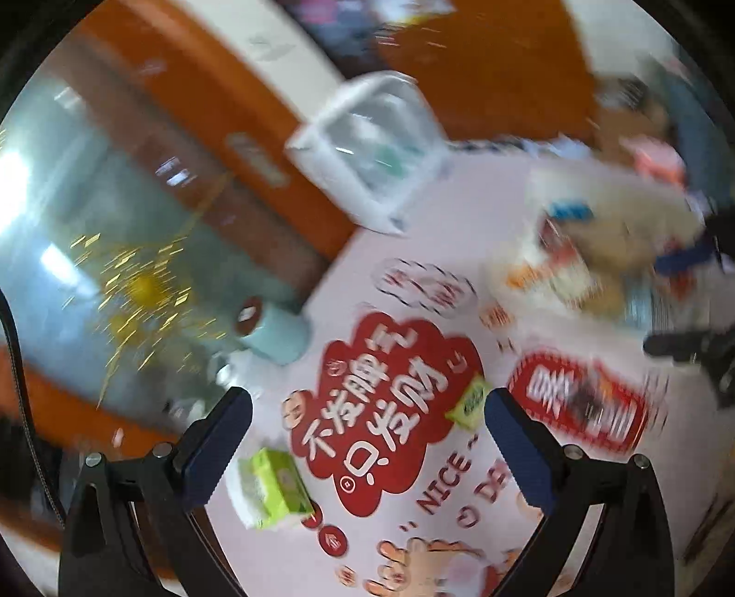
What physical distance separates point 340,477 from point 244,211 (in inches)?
21.44

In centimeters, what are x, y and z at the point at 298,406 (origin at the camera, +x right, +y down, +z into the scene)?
(-13.3, 20.8, 51.4)

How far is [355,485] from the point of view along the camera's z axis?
36.7 cm

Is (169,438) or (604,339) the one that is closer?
(604,339)

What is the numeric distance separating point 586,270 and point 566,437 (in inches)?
8.29

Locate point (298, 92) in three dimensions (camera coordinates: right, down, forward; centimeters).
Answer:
(-14.8, -45.6, 49.4)

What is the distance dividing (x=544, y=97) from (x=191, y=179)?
1891mm

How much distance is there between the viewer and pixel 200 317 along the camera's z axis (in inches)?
21.10

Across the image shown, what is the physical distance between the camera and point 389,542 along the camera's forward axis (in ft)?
0.945

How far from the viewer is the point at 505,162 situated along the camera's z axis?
546 mm

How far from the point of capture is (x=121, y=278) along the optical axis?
1.306ft

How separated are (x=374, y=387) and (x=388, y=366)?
0.040 meters

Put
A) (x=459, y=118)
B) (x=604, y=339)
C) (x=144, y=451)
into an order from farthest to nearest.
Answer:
(x=459, y=118), (x=144, y=451), (x=604, y=339)

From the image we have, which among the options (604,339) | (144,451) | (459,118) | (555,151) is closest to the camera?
(604,339)

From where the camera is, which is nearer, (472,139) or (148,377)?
(148,377)

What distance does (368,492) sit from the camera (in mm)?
351

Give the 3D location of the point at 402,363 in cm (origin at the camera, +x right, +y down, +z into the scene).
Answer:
(5.6, 10.4, 44.3)

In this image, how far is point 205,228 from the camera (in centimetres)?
50.7

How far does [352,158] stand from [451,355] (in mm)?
373

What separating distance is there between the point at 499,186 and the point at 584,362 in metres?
0.397

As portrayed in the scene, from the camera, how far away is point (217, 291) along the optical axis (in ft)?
1.834

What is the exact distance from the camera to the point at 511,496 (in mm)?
250

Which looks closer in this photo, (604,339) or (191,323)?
(604,339)
